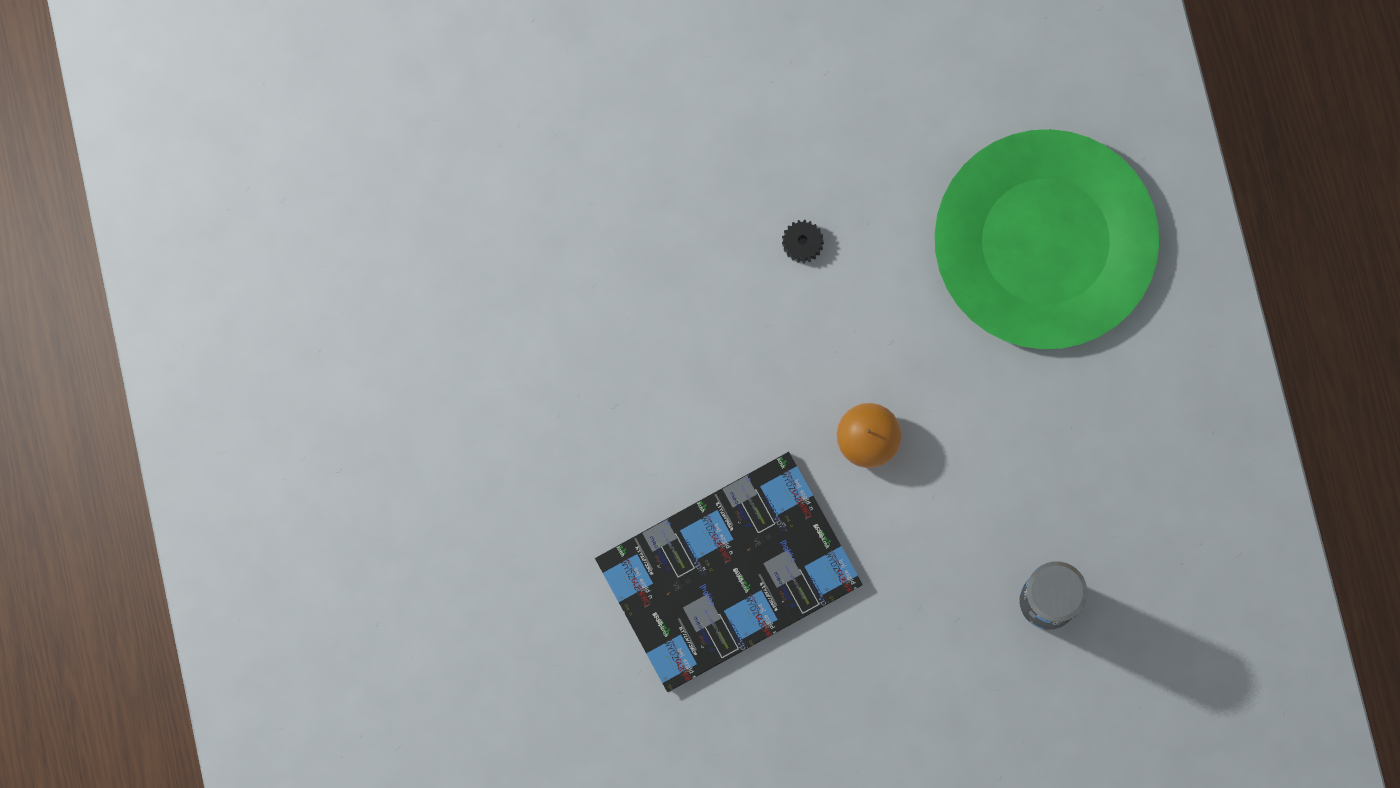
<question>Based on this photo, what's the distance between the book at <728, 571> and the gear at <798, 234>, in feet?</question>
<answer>1.1</answer>
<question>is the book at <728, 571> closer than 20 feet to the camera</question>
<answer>yes</answer>
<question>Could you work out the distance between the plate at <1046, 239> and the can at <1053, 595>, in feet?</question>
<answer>1.2</answer>
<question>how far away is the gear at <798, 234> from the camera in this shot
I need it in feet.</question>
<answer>9.1</answer>
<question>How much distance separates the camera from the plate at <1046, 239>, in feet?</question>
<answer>9.1</answer>
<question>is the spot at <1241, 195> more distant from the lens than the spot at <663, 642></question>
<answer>yes</answer>
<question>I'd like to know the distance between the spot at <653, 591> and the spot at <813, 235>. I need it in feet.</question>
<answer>1.2</answer>
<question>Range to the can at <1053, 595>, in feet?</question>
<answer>8.5</answer>
